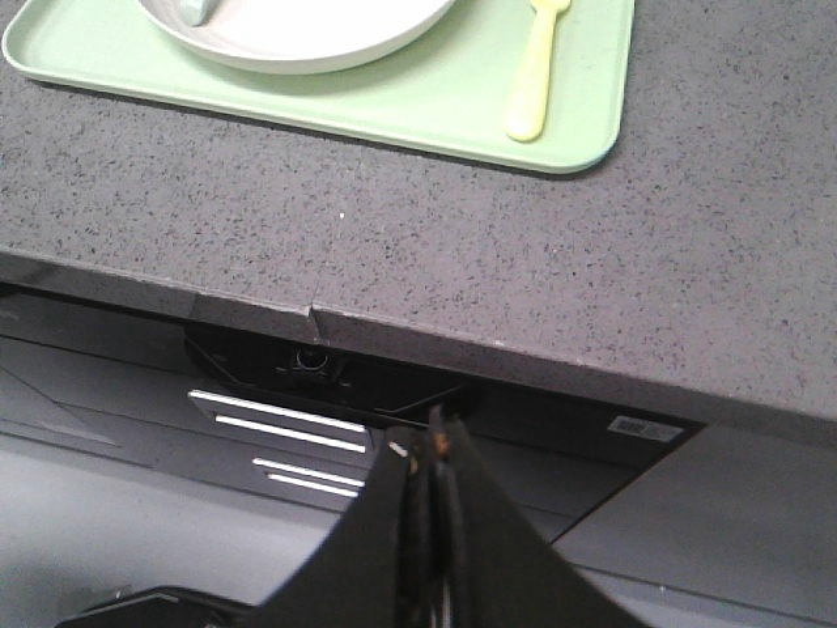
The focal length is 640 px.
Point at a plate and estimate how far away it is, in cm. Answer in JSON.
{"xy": [301, 32], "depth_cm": 41.4}
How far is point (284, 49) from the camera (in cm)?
40.6
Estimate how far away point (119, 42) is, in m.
0.411
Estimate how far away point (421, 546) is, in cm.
8.6
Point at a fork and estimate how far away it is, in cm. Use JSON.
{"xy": [536, 66], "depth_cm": 39.3}
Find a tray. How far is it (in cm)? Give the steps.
Position in the image: (433, 105)
Endpoints: (73, 87), (624, 87)
Apparent size = 624 - 73 = 551 px
Actual size: about 32.8 cm
Distance = focal length * actual size / apparent size = 640 * 32.8 / 551 = 38.1 cm
